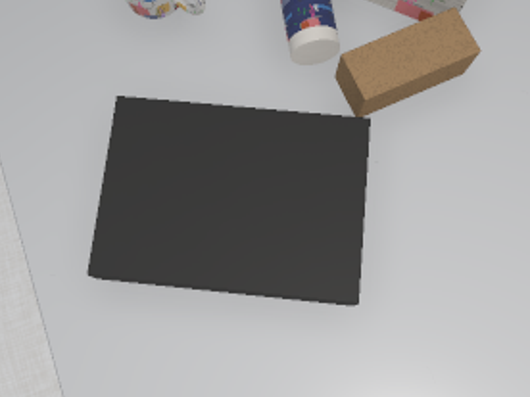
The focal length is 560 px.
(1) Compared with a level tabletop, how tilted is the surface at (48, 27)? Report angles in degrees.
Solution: 0
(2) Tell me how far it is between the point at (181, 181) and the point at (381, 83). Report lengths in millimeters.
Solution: 214
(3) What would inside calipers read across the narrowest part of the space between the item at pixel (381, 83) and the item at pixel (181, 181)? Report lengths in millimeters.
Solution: 12
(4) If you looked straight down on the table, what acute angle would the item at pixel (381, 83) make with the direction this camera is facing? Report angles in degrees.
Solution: 64
